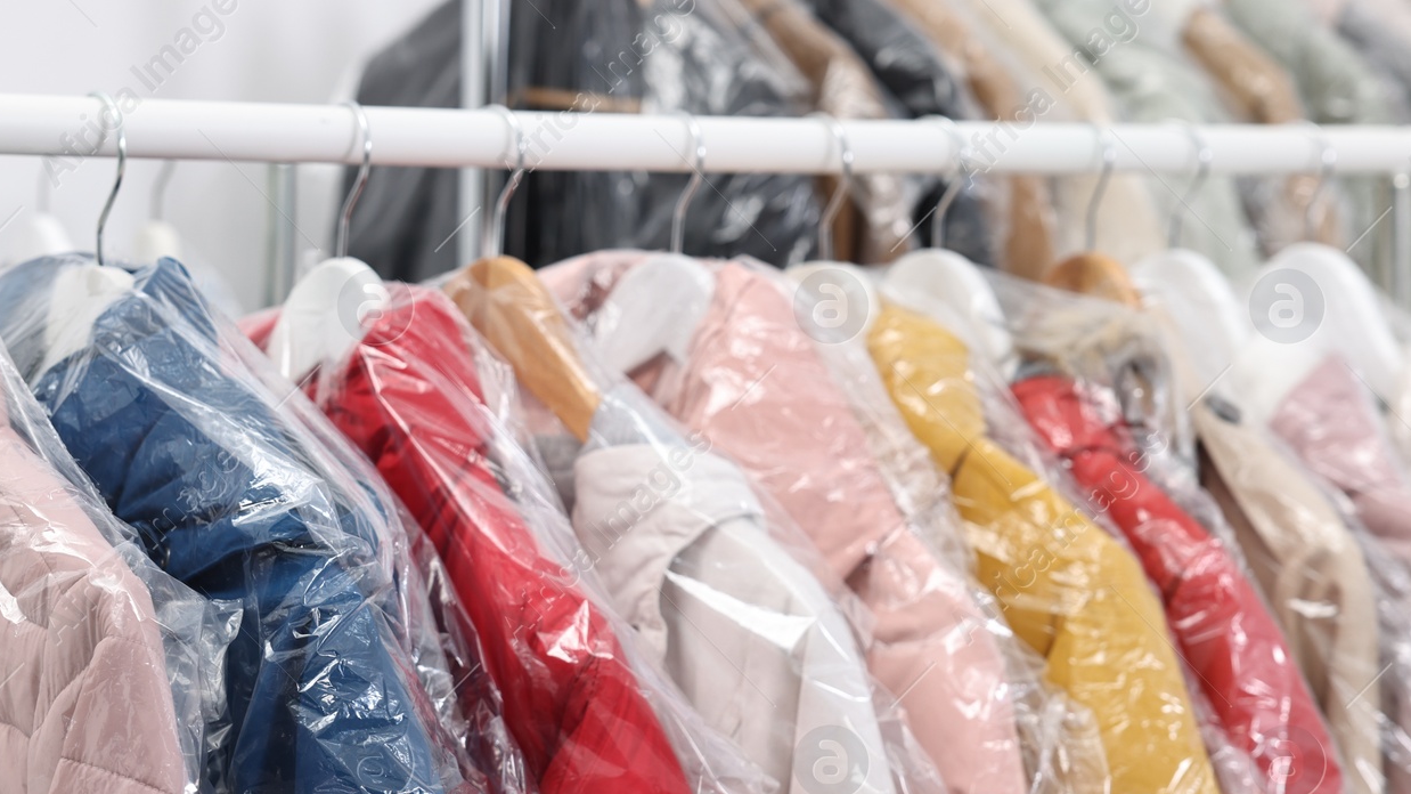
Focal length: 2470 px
Find the distance between the wooden hanger at 527,314 and the camera. (Unit: m) Round it. Answer in JSON. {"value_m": 1.6}
